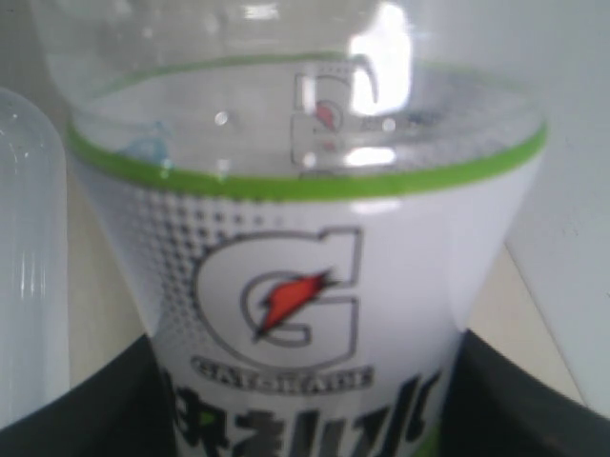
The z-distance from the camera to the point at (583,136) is 10 inches.
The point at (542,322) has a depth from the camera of 12 inches.
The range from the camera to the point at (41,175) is 8 inches.
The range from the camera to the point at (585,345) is 11 inches.
